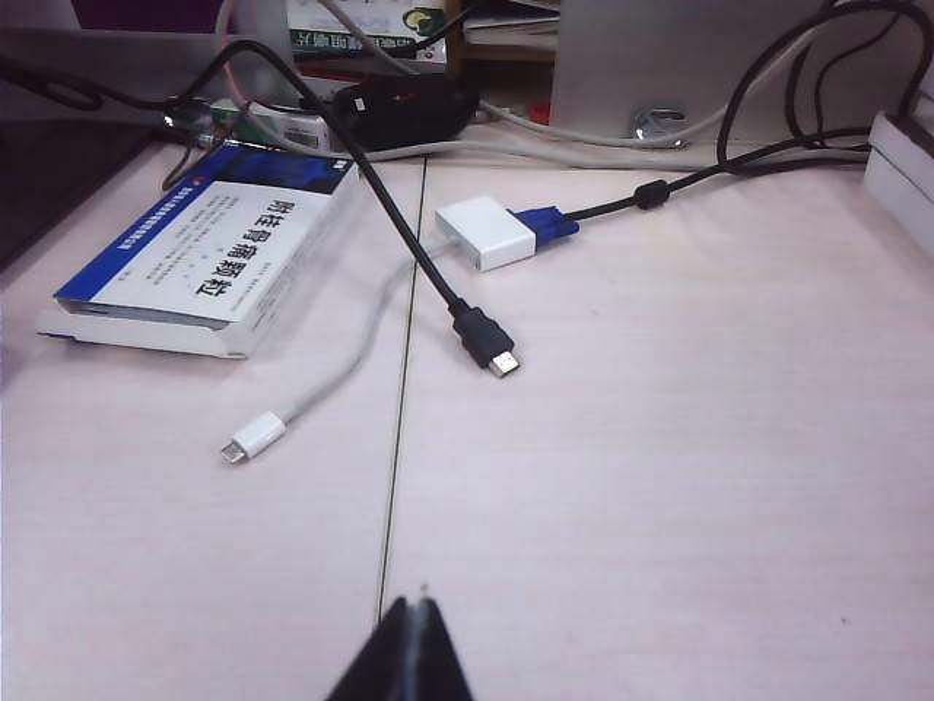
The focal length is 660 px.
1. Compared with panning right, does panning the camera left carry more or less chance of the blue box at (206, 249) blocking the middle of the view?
more
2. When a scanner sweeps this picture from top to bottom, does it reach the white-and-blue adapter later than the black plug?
no
